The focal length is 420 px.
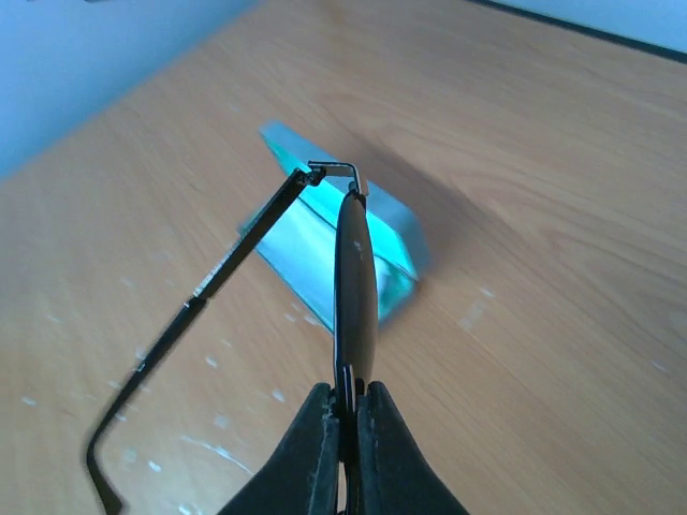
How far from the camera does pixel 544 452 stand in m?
0.227

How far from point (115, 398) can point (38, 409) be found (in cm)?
8.1

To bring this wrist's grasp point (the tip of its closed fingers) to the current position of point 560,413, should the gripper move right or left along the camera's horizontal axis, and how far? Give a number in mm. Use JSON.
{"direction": "right", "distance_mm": 121}

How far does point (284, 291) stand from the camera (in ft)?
1.121

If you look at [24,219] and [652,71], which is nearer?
[652,71]

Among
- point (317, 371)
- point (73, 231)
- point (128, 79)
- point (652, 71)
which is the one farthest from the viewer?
point (128, 79)

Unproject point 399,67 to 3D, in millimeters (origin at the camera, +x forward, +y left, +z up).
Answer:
(456, -62, 206)

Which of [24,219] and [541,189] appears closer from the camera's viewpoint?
[541,189]

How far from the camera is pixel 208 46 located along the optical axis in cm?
63.7

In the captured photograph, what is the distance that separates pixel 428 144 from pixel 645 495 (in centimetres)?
28.8

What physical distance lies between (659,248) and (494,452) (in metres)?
0.167

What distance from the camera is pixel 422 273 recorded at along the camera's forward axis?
0.951 ft

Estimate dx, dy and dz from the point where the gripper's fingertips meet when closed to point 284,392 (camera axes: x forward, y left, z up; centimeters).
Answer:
(19.8, 4.2, -6.3)

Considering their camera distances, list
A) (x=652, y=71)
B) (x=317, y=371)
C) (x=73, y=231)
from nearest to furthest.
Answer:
(x=317, y=371) → (x=652, y=71) → (x=73, y=231)

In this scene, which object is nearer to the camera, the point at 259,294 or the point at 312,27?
the point at 259,294

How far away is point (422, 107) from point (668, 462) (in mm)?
330

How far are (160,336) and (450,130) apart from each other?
313 millimetres

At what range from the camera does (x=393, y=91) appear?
43.7cm

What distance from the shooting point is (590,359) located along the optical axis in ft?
0.800

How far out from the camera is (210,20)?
2.348ft

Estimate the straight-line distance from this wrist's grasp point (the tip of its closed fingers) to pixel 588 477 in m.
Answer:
0.192

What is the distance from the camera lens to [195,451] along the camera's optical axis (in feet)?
0.956

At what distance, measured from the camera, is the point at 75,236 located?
478mm

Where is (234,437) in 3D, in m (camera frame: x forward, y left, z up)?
(0.288, 0.075, -0.125)

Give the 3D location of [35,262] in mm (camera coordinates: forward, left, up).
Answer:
(475, 351, -8)

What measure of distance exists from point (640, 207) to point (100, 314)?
1.497 feet

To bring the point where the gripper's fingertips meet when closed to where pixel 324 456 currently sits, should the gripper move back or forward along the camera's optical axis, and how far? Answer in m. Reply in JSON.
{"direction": "back", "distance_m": 0.033}
